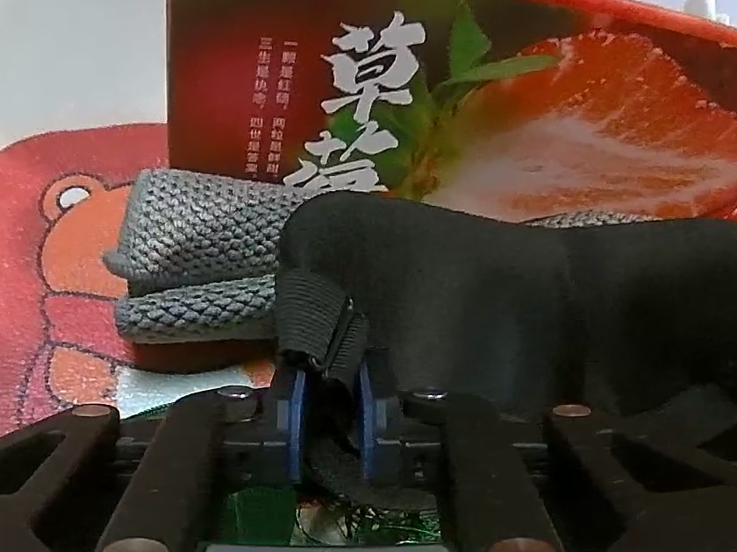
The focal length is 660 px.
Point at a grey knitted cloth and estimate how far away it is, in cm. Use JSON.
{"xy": [196, 245], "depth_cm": 19.9}
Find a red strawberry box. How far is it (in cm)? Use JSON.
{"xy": [483, 91], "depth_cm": 20.2}
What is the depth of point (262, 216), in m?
0.21
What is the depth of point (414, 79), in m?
0.20
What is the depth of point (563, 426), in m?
0.09
